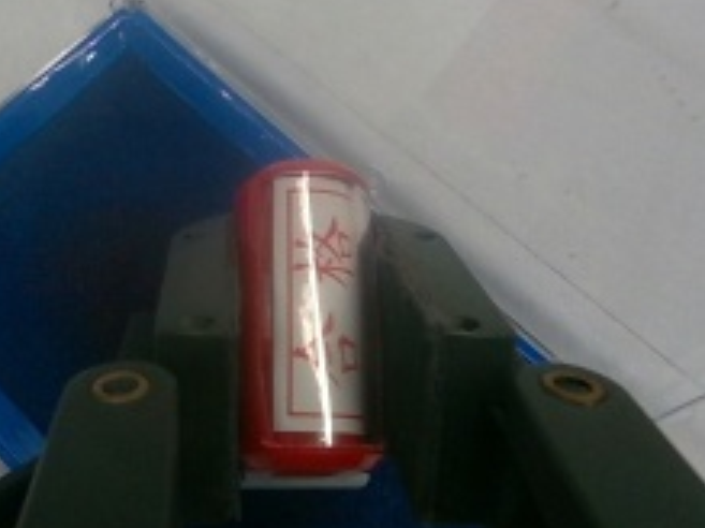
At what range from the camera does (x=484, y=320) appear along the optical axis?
3.13 inches

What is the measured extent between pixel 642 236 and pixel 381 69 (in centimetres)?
7.2

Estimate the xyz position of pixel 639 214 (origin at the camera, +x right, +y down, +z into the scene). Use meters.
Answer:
(0.066, -0.012, 0.176)

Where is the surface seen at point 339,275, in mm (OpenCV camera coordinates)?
(-2, 1, 95)

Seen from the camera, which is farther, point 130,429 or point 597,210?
point 597,210

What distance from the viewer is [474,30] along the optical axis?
0.594 ft

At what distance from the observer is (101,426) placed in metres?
0.062

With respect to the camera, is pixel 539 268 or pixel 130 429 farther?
pixel 539 268

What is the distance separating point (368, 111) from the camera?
169 millimetres

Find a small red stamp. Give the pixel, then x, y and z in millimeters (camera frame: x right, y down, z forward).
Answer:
[304, 320], at (-6, 7, 91)

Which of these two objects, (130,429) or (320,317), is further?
(320,317)

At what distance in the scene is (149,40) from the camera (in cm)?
14.4

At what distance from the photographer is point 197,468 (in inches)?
3.01

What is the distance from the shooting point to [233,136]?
144 mm

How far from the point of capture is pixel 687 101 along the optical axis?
18.7 centimetres

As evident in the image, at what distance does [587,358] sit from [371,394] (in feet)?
0.286

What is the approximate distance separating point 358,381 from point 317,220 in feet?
0.073
